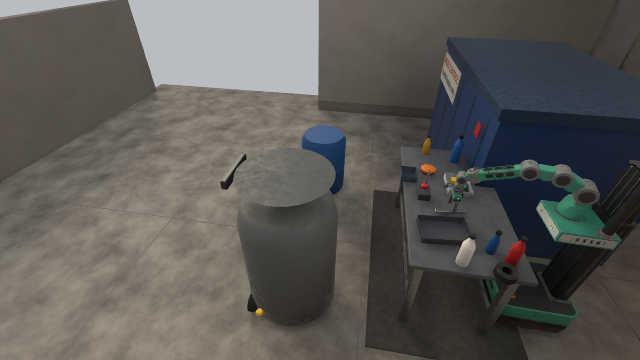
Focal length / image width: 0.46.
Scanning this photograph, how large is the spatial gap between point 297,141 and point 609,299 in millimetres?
3689

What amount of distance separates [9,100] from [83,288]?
2799 millimetres

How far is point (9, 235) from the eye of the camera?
9.707 ft

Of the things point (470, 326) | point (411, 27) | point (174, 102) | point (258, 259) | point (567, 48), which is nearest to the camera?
point (258, 259)

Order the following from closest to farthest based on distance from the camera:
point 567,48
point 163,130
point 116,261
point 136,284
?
1. point 136,284
2. point 116,261
3. point 567,48
4. point 163,130

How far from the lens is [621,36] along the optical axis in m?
3.74

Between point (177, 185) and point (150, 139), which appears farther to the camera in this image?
point (150, 139)

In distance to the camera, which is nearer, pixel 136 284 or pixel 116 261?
pixel 136 284

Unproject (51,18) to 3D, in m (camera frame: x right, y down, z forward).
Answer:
(-3.531, -2.124, 4.004)

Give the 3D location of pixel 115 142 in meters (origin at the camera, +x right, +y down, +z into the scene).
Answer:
(-2.978, -0.546, 4.433)

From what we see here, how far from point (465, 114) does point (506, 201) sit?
91.7 cm

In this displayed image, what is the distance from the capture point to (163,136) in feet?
15.06

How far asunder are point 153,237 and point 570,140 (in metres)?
3.56

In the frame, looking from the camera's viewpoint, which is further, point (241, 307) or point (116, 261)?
point (116, 261)

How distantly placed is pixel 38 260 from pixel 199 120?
2927 millimetres

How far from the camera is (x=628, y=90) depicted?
7.706ft

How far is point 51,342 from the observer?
2.15 metres

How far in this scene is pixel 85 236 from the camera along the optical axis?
295.5 cm

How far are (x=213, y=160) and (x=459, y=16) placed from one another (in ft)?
12.86

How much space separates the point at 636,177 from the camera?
163.6 centimetres

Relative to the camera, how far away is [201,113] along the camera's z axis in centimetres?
526.5

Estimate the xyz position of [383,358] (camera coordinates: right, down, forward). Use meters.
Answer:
(0.433, 1.218, 2.078)

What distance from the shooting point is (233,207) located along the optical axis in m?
3.31
